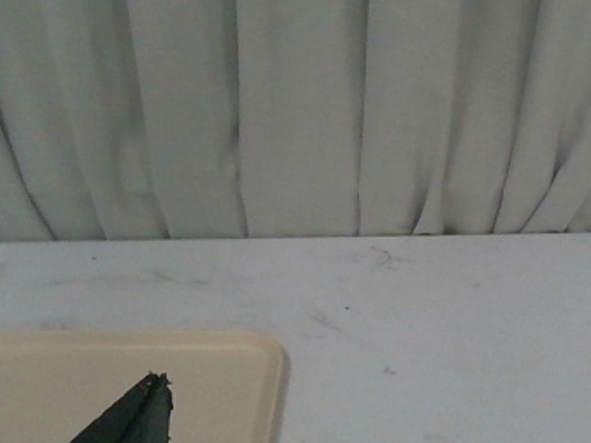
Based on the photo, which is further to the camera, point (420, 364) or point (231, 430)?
point (420, 364)

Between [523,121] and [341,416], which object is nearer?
[341,416]

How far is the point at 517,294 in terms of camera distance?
0.551 m

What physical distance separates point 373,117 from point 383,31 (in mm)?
74

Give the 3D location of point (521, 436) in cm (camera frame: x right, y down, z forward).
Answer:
(14.4, 13.8, 42.2)

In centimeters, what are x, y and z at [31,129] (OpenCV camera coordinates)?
(-21.6, -7.6, 59.0)

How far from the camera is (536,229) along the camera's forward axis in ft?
2.044

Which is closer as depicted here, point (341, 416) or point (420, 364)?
point (341, 416)

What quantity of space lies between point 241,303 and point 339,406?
0.143 m

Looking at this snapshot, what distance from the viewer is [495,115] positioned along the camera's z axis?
55.0 cm

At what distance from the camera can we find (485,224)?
62.5 centimetres

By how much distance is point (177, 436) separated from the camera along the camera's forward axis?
445 mm

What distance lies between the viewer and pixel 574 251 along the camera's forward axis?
0.601 meters

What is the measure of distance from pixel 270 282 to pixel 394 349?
13.5 cm

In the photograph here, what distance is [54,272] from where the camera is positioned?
62.7 centimetres

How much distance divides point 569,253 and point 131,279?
390mm

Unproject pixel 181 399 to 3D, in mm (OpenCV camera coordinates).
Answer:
(-77, 121, 475)

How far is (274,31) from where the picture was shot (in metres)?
0.510

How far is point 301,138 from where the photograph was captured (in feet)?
1.870

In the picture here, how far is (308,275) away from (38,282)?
9.18 inches

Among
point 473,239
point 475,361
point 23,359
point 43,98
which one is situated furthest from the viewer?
point 473,239

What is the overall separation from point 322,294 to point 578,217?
253 mm

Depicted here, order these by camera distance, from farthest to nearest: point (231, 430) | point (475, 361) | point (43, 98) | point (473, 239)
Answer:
point (473, 239), point (43, 98), point (475, 361), point (231, 430)
